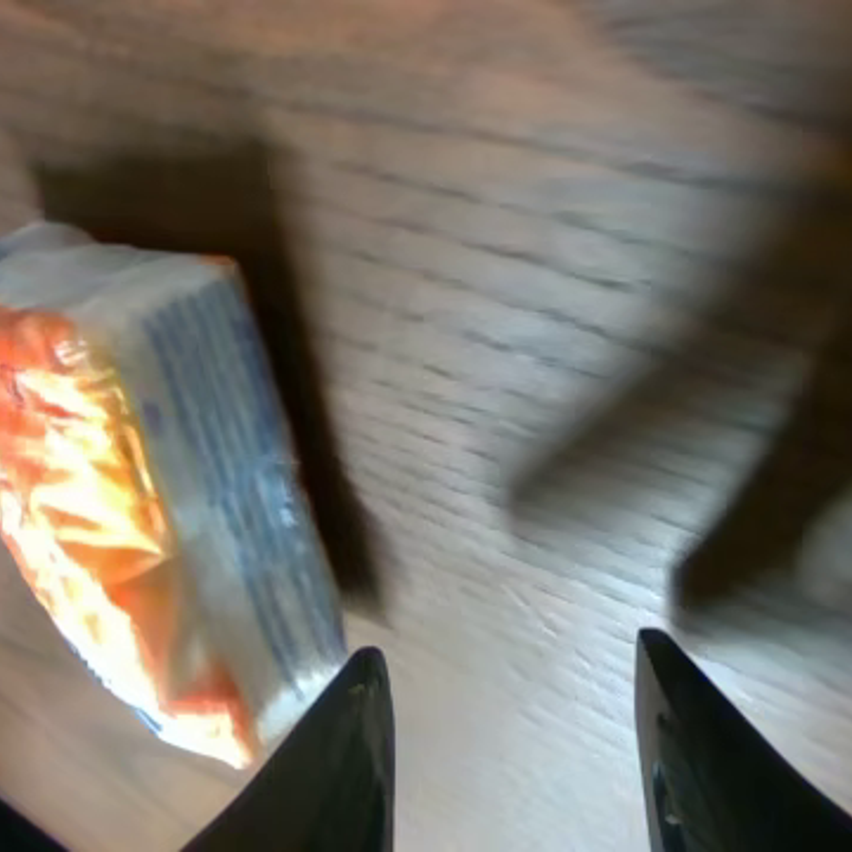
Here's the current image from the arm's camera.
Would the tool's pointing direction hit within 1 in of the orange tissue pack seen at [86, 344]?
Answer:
no
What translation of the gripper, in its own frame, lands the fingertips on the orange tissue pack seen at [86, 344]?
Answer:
1.8 in left, 1.7 in up, 0.4 in forward
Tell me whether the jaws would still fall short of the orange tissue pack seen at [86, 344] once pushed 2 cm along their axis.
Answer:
no
